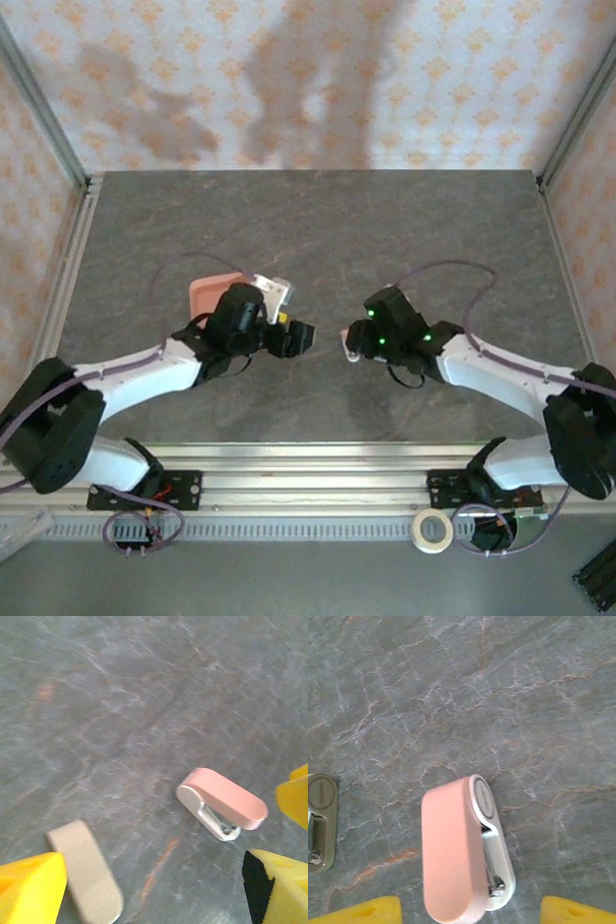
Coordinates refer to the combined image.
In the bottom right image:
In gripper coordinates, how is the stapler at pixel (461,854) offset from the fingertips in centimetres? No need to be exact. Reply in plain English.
Reaching the stapler at pixel (461,854) means the fingers travel 0 cm left, 0 cm up and 3 cm forward.

